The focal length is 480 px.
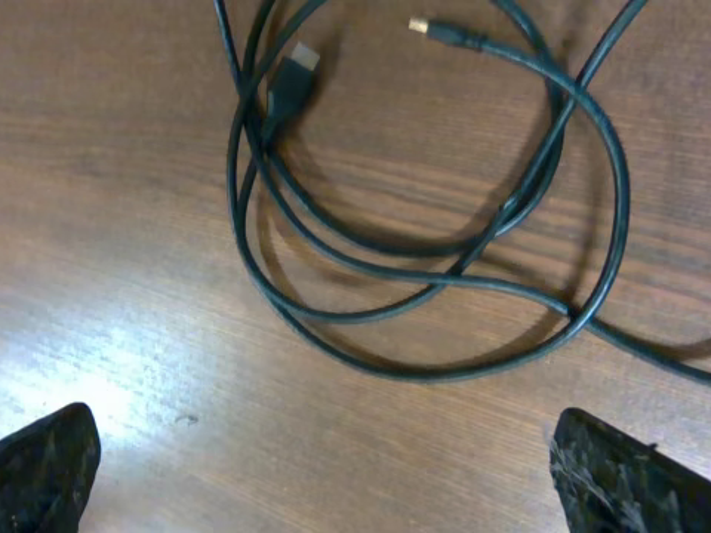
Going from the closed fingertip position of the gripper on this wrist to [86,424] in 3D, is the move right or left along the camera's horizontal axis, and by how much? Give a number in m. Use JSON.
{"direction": "left", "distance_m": 0.044}

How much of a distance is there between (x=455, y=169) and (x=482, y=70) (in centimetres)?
4.9

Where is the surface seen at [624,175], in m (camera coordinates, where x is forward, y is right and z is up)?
(0.205, 0.111, 0.038)

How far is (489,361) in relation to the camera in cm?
23.5

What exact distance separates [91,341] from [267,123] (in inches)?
7.70

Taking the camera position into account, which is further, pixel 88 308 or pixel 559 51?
pixel 88 308

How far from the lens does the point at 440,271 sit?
0.242 m

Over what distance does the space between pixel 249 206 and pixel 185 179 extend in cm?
4.9

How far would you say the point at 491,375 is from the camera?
23.6 centimetres

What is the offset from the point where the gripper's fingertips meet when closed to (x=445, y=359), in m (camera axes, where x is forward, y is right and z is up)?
(0.148, 0.050, -0.012)

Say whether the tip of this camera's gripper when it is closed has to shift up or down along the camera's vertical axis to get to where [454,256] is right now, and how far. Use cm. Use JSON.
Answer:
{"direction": "up", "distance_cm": 3.9}

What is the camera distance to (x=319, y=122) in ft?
0.861

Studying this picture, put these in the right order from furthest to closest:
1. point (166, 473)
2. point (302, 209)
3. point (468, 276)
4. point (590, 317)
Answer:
point (166, 473)
point (302, 209)
point (468, 276)
point (590, 317)

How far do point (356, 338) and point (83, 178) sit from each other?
221mm

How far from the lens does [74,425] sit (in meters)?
0.083

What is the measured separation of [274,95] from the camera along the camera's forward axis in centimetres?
25.2

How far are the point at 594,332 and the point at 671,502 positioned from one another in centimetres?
16.5

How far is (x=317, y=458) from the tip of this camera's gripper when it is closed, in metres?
0.186

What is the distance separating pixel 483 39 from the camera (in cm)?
22.8

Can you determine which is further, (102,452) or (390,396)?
(102,452)

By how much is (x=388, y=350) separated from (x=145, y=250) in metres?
0.169

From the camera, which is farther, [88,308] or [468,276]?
[88,308]

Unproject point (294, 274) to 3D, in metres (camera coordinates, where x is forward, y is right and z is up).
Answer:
(0.269, -0.035, -0.005)

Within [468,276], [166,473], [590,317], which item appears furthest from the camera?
[166,473]

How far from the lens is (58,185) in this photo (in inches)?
12.88

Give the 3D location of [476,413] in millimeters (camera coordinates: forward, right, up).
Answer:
(238, 58, -72)

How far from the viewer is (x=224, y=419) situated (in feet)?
0.936
